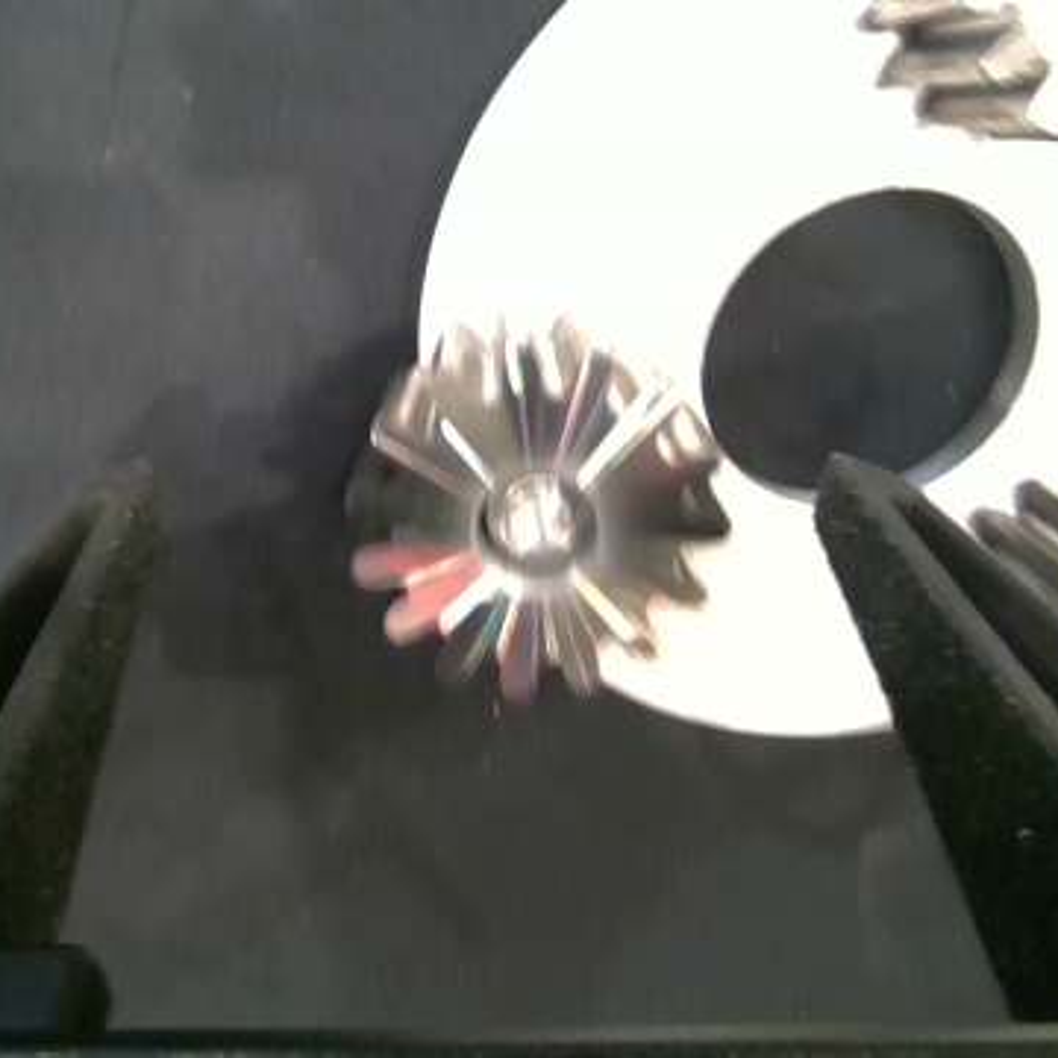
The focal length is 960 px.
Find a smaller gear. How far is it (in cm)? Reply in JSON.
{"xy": [527, 486], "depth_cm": 13.4}
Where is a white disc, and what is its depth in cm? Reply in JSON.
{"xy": [692, 119], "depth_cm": 13.5}
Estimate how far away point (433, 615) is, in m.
0.142
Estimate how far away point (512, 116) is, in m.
0.136
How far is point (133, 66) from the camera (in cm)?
14.2
